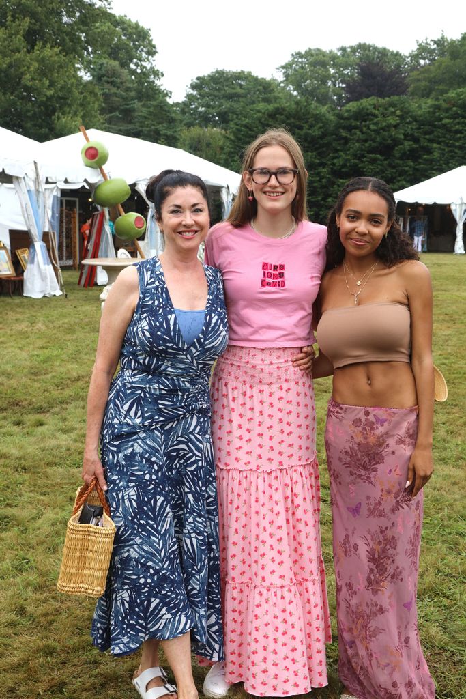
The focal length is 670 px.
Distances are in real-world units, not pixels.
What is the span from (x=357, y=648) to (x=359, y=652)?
15mm

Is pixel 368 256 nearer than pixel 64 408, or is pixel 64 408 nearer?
pixel 368 256

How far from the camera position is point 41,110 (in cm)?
3281

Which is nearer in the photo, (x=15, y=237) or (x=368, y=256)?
(x=368, y=256)

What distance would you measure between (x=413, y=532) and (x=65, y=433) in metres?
3.85

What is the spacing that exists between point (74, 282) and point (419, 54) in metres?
62.4

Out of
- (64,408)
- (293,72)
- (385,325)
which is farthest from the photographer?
(293,72)

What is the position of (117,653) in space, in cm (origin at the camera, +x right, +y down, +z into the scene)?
(-40, 106, 232)

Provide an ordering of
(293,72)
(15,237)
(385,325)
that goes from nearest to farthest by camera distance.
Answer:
(385,325), (15,237), (293,72)

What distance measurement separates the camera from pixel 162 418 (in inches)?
90.2

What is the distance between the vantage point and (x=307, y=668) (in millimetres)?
2482

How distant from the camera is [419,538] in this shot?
2361 millimetres

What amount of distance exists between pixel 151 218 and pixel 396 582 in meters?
16.2

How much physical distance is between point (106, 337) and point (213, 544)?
86 centimetres

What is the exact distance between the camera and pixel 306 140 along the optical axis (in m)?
35.1

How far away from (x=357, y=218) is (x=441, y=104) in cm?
3545

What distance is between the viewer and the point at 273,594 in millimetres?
2447

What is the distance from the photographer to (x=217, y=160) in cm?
4094

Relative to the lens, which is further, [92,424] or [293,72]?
[293,72]

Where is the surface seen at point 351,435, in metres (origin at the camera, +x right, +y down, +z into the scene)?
(0.41, 0.30, 2.31)

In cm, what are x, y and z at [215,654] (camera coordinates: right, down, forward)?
(-6, 115, 252)

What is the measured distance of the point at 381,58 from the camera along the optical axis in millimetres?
69375

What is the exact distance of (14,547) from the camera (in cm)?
372
